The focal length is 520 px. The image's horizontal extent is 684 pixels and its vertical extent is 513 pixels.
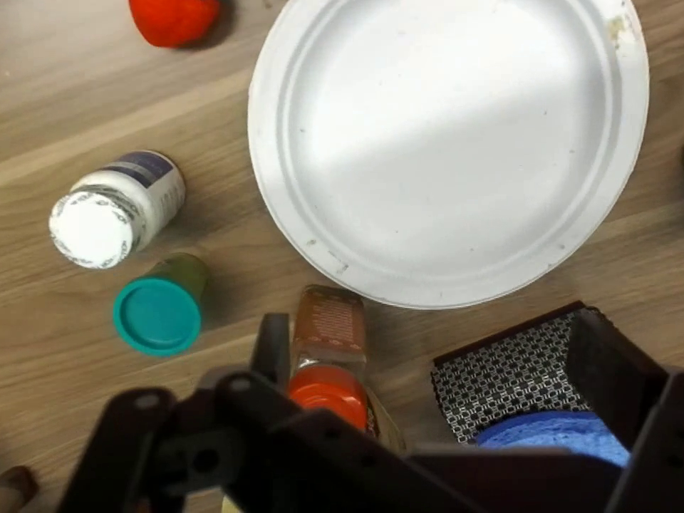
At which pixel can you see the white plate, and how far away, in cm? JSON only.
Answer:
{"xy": [443, 277], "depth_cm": 33.4}

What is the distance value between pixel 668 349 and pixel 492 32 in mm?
252

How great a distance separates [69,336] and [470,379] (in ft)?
0.906

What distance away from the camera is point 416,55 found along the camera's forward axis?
0.957 ft

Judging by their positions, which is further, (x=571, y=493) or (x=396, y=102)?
(x=396, y=102)

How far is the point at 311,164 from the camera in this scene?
12.37 inches

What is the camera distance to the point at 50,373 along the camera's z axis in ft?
1.237

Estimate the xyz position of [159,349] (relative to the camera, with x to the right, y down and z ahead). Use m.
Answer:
(-0.108, 0.055, 0.307)

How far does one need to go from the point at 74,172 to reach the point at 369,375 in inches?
9.39

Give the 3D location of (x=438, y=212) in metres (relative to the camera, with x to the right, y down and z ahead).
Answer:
(0.060, -0.027, 0.329)

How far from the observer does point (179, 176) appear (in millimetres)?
313

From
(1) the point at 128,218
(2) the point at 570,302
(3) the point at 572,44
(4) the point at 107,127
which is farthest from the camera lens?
(2) the point at 570,302

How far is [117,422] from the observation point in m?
0.099

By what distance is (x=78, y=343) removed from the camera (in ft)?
1.205

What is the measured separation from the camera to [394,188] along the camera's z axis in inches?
12.70

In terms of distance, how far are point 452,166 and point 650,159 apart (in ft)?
0.386

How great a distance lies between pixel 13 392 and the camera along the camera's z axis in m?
0.384

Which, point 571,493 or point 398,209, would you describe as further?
point 398,209

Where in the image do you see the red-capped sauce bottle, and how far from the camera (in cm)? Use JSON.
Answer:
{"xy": [330, 328], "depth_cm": 29.8}
